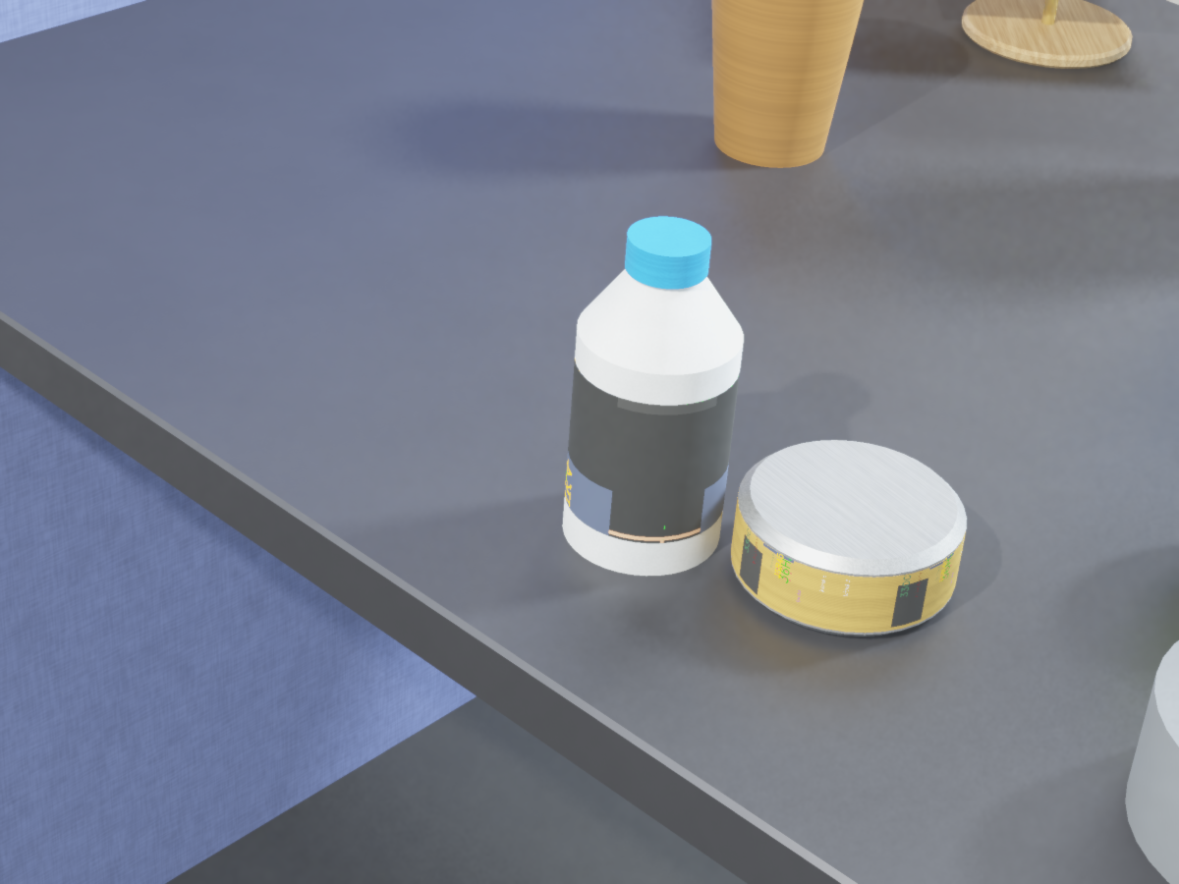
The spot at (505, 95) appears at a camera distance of 118.5 centimeters.
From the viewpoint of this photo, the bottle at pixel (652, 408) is 79.7 centimeters away.
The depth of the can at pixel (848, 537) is 80.6 centimeters.
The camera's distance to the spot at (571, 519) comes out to 84.5 centimeters.
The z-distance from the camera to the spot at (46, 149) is 109.7 centimeters.
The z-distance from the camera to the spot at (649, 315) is 79.0 centimeters.
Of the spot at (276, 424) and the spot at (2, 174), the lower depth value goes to the spot at (276, 424).
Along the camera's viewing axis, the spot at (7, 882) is 149.1 centimeters out.
